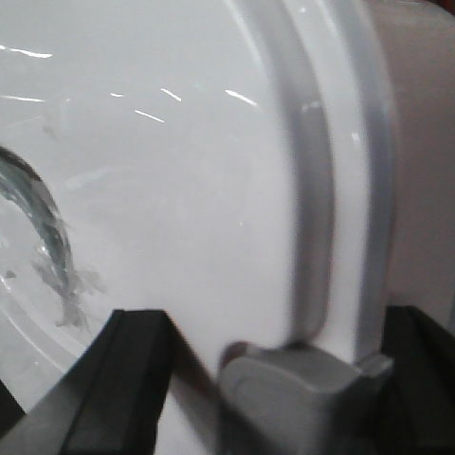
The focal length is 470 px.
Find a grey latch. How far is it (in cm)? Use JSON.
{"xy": [295, 402], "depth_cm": 8.5}
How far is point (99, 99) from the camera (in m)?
0.106
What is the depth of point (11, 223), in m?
0.157
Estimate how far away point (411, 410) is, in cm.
7.5
